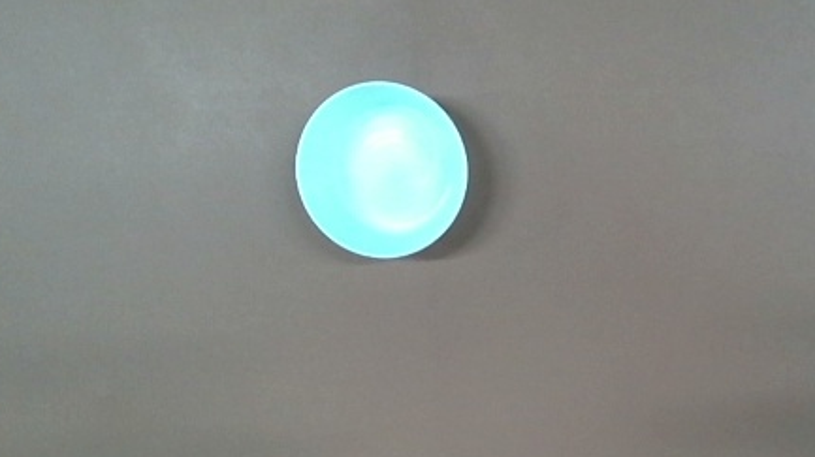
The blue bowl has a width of 12.1 centimetres.
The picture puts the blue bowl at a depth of 53.4 centimetres.
